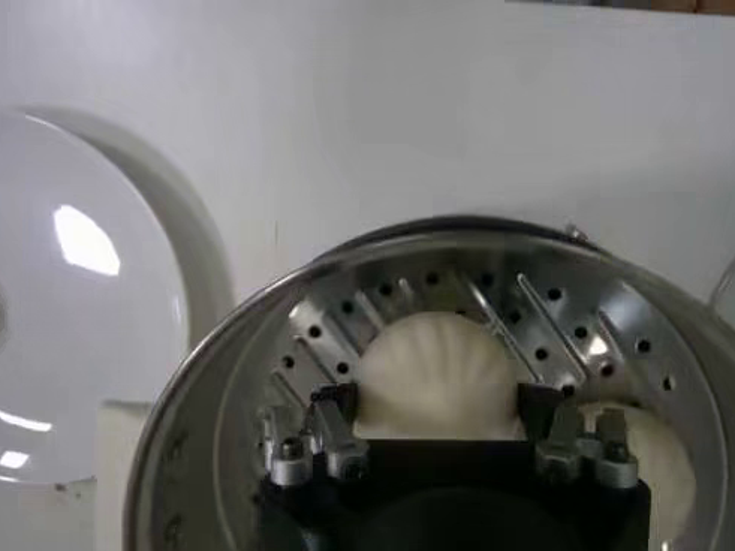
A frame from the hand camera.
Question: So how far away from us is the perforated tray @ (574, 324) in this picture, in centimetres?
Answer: 24.4 cm

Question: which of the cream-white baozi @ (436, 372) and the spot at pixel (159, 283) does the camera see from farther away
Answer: the spot at pixel (159, 283)

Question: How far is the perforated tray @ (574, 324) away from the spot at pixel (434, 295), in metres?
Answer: 0.073 m

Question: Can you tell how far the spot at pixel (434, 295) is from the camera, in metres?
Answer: 0.253 m

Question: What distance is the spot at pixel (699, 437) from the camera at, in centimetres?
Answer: 24.0 cm

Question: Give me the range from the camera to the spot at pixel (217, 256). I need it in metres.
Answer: 0.426 m

